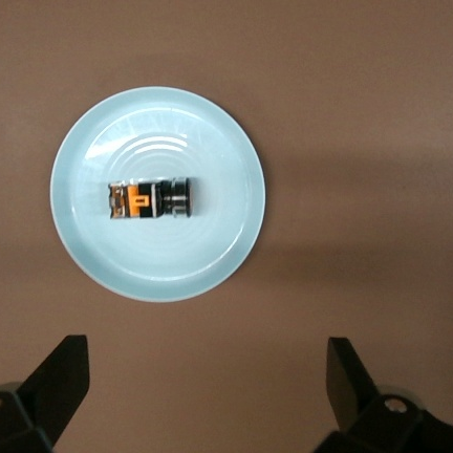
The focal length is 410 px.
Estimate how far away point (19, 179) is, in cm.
36.9
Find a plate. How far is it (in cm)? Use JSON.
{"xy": [147, 133], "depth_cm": 35.7}
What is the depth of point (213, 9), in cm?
34.9
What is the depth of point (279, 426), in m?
0.395
